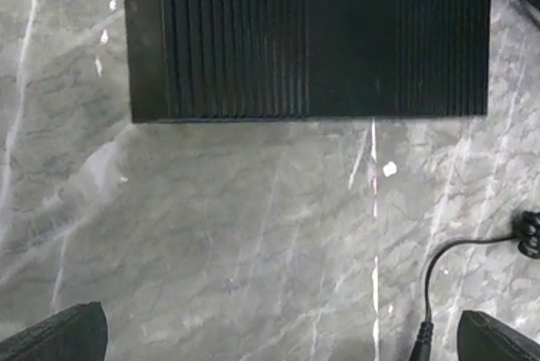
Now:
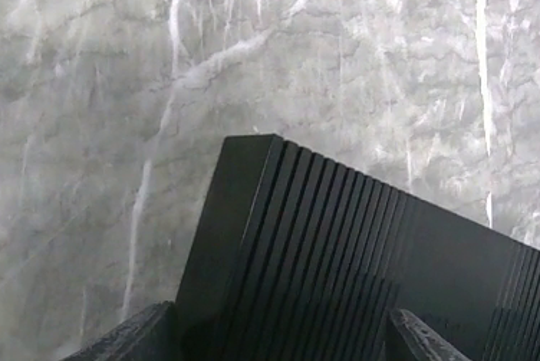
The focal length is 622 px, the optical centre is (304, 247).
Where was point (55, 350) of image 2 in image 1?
out of view
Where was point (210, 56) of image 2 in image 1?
out of view
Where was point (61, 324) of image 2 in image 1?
out of view
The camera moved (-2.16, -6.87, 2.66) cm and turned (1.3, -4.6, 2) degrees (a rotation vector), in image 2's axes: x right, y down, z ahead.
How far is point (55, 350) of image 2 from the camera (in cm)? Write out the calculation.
Same point in image 1: out of view, so can't triangulate
Depth ≈ 15.1 cm
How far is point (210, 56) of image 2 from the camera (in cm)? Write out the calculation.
Same point in image 1: out of view, so can't triangulate
Depth ≈ 16.4 cm
